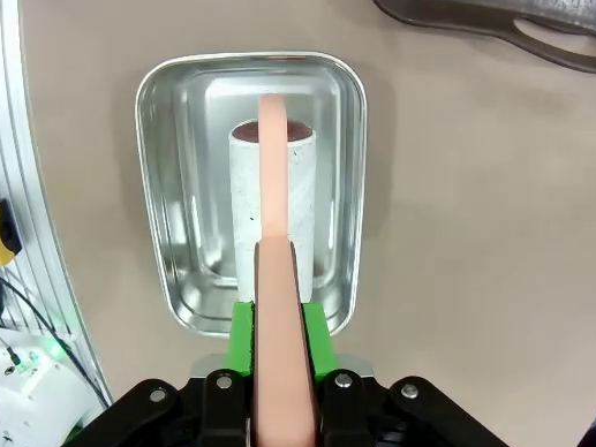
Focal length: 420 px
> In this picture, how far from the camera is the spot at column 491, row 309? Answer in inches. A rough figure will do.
13 in.
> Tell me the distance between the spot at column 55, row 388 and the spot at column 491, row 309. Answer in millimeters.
617 mm.
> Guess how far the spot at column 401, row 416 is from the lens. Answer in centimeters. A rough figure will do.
9 cm.
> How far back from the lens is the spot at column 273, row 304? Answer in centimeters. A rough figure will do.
14 cm.
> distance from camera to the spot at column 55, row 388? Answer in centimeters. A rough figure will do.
54 cm.
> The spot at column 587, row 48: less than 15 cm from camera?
No.
